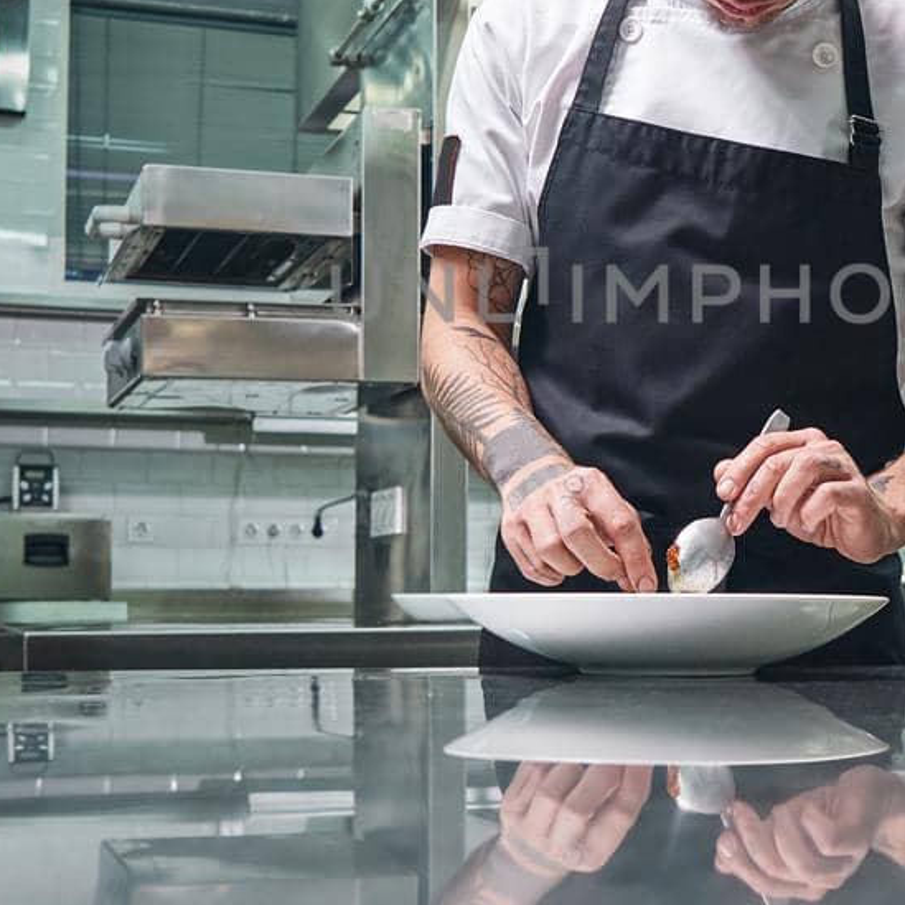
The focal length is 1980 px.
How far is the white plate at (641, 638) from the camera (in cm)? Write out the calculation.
Edges: (398, 604), (887, 607)
Physical span ≈ 29.4 cm
Span in pixels = sqrt((887 - 398)^2 + (607 - 604)^2) = 489 px
Distance = focal length * physical span / span in pixels = 1980 * 29.4 / 489 = 119.0 cm
